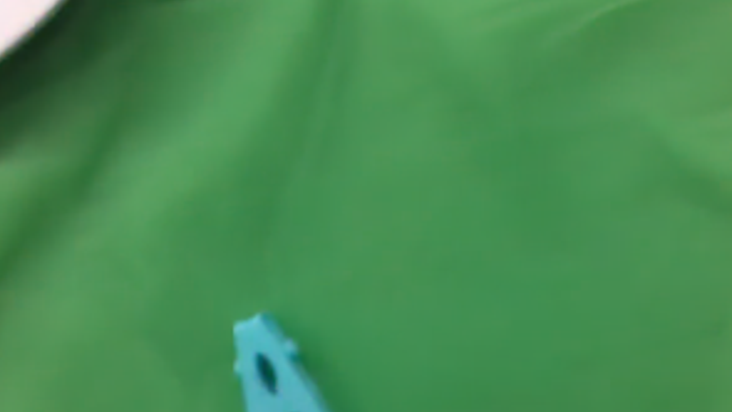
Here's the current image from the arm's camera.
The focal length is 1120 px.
The spot at 75,281 closer than 64 centimetres to the lens?
yes
Estimate the distance between the camera and the spot at 400,78. A rough figure will do. Don't use digits.
thirty centimetres
Quick one: depth of the spot at 730,403? A rough figure will do. Don't use digits.
twenty-nine centimetres
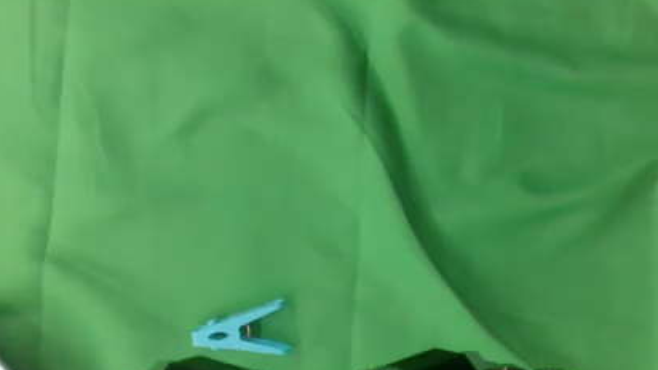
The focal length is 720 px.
The clamp seen at 243,329 closer than 100 centimetres to the lens?
yes
Estimate the distance between the camera and the spot at 29,259. A rough figure will do. Don't use digits.
forty-two centimetres
Quick one: depth of the spot at 550,364? A rough figure will do. Don't use digits.
forty-three centimetres
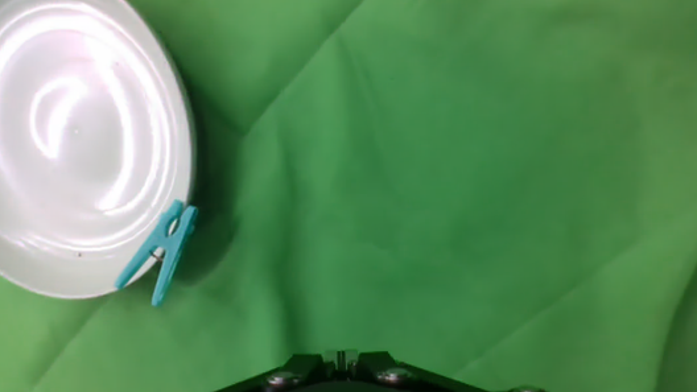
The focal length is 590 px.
The teal clamp seen at 166,240 closer than 20 centimetres to the lens?
no
Estimate the distance between the camera and the white round plate seen at 3,248. A rough figure will do. Don't use digits.
thirty-eight centimetres
Quick one: depth of the spot at 469,40? A rough figure will do. Don't use digits.
twenty-nine centimetres
